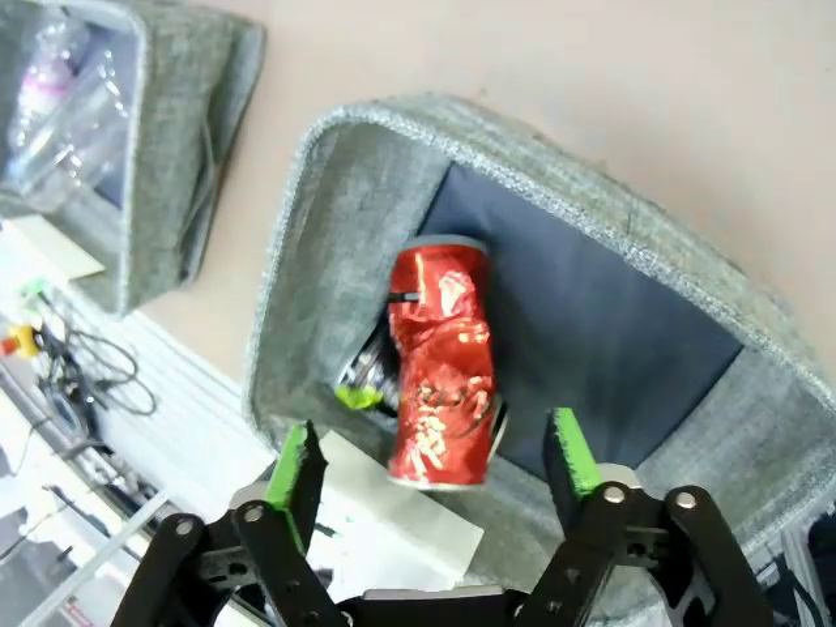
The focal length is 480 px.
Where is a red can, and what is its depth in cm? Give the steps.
Location: (439, 274)
Endpoints: (440, 238), (442, 489)
Size in the image = sqrt((442 - 440)**2 + (489 - 238)**2) = 251 px
True size ~ 12.8 cm
Depth = focal length * true size / size in the image = 480 * 12.8 / 251 = 24.5 cm
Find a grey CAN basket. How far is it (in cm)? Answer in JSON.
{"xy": [755, 443], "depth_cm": 21.2}
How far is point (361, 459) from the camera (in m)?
0.307
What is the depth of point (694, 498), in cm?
9.5
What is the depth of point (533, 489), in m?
0.321
